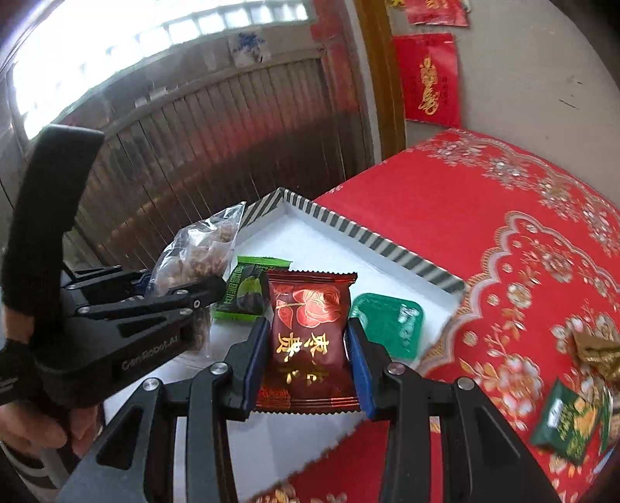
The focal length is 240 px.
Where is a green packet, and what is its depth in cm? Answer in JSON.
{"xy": [246, 297], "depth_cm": 19.5}
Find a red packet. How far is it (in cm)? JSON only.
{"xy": [418, 72], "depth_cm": 41.7}
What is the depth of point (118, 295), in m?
0.13
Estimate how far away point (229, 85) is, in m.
0.33
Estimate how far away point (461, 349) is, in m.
0.14
